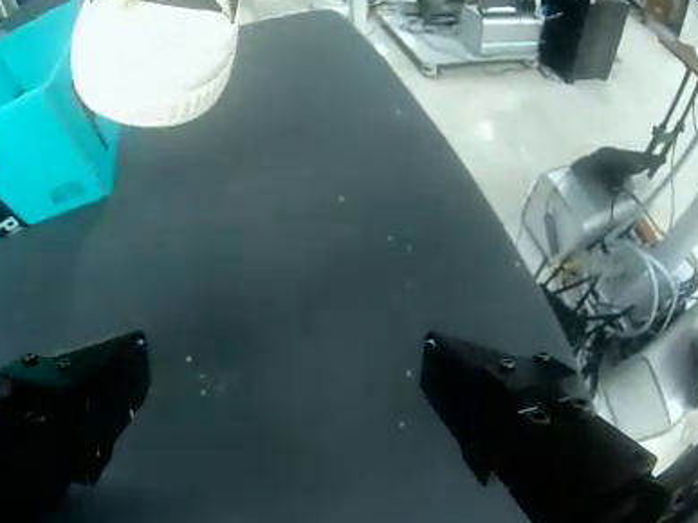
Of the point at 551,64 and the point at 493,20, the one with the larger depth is the point at 551,64.
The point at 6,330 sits 10.7 in from the camera.
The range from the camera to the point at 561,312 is 36.9 in.
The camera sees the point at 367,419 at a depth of 10.1 in.
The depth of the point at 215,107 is 17.6 in.
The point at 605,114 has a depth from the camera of 62.7 in.
